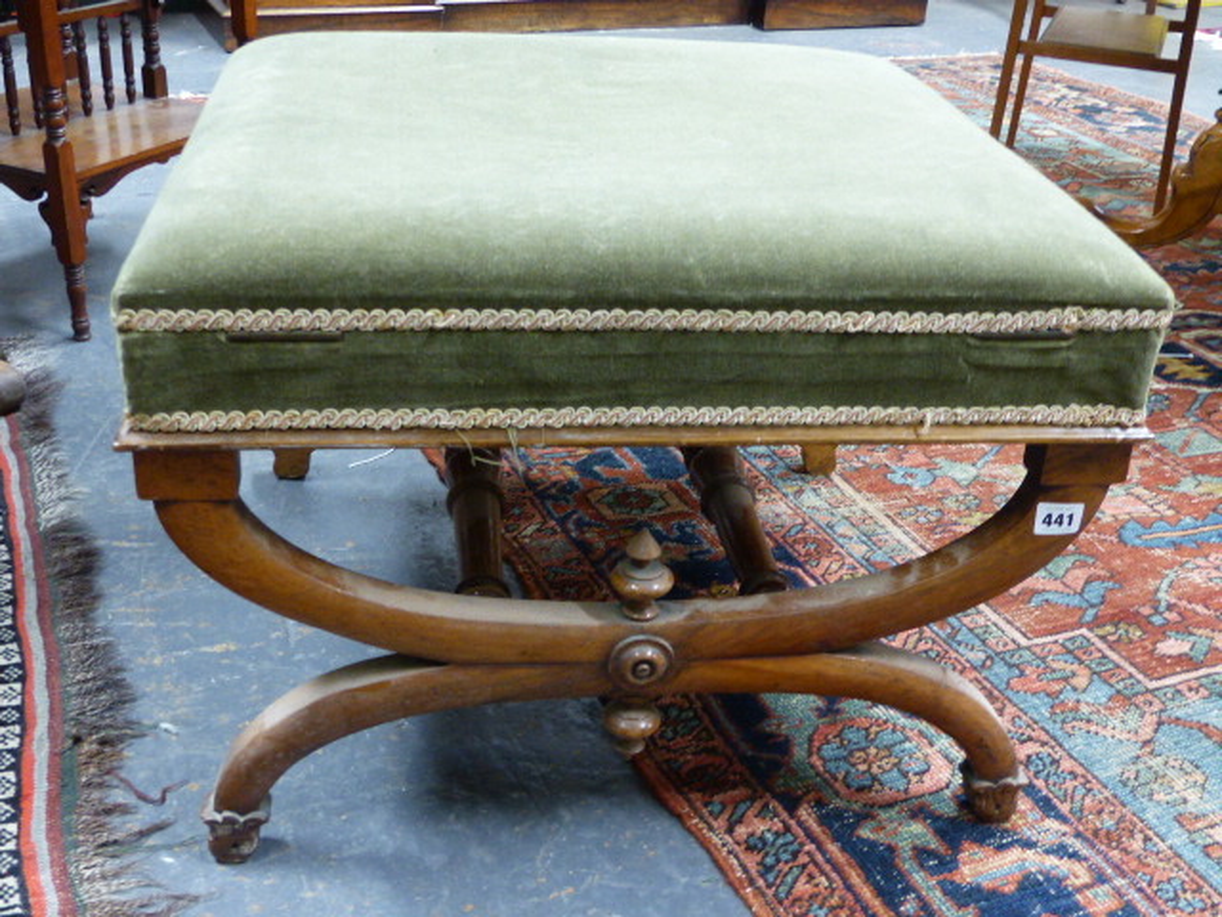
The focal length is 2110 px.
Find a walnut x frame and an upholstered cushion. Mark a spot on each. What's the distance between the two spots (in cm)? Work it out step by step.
Walnut x frame: at (623, 627), depth ≈ 132.2 cm
Upholstered cushion: at (611, 247), depth ≈ 118.4 cm
Difference across the image ≈ 22.5 cm
Depth difference = 132.2 - 118.4 = 13.8 cm
Straight-line distance = √(difference across the image² + depth difference²) = √(22.5² + 13.8²) = 26.4 cm
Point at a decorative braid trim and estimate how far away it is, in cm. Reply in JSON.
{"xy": [642, 321], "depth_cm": 118.9}
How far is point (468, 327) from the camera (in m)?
1.181
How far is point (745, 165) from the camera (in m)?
1.288
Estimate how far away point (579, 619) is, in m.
1.320
